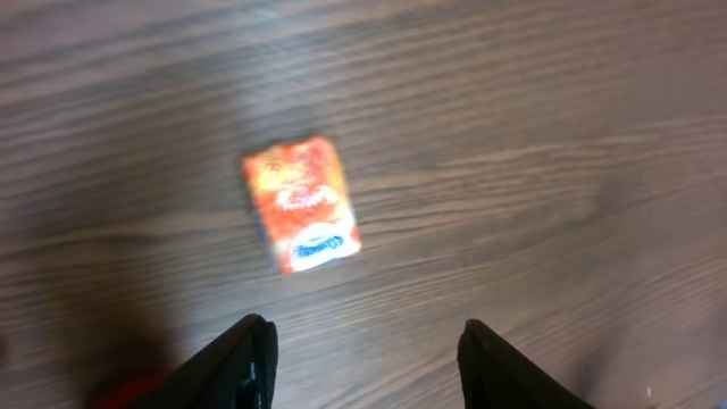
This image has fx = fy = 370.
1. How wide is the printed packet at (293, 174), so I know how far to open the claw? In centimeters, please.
Maybe 5.0 cm.
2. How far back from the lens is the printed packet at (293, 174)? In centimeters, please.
20.3 cm or so.
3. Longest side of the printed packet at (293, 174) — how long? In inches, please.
About 2.9 in.
